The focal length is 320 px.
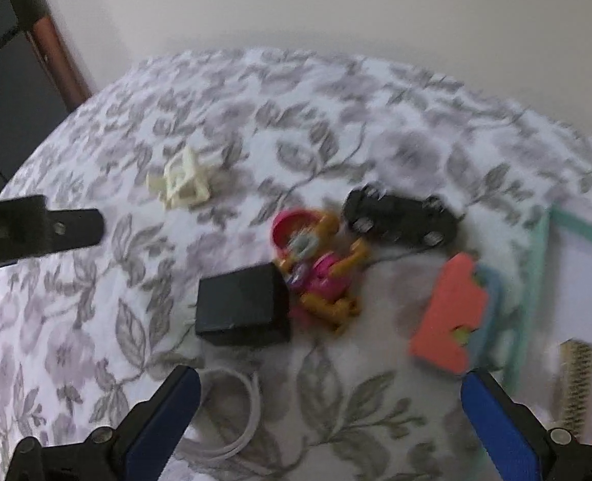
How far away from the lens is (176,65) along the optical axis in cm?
51.2

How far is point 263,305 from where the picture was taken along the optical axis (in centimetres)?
16.2

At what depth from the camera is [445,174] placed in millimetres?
229

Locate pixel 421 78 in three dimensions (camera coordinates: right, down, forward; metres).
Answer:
(0.143, -0.200, 0.323)

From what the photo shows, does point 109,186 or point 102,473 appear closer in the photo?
point 102,473

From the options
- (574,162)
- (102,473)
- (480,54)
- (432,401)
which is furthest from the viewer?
(480,54)

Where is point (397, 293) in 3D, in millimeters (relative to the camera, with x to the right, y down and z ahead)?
(62, 32, 183)

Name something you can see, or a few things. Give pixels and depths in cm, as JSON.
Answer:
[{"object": "floral-cloth counter", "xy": [374, 130], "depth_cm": 26.1}]

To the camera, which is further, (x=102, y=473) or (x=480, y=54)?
(x=480, y=54)

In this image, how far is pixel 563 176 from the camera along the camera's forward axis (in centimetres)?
21.0

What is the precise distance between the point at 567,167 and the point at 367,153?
7.94 inches

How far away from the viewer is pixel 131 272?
0.764ft

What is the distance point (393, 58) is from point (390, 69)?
39 millimetres

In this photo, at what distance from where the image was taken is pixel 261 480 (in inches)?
5.27

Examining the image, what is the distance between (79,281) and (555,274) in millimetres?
388

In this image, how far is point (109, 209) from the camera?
0.288 metres

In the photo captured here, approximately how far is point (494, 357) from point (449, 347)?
0.039 meters

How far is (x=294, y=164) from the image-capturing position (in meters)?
0.265
